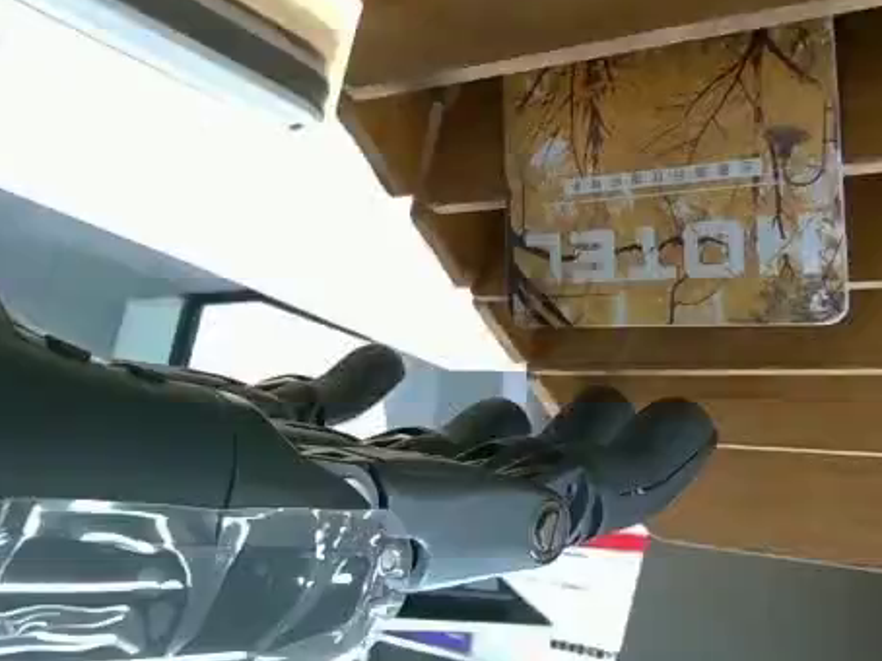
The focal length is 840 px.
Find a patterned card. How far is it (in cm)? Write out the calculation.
Position in the image: (675, 172)
Edge pixels: (507, 179), (839, 172)
Span in the image = sqrt((839 - 507)^2 + (179 - 172)^2) = 332 px
True span ≈ 5.2 cm
Distance = focal length * true span / span in the image = 840 * 5.2 / 332 = 13.2 cm
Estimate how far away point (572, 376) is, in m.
0.177
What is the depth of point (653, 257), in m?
0.125
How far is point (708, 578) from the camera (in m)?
0.277
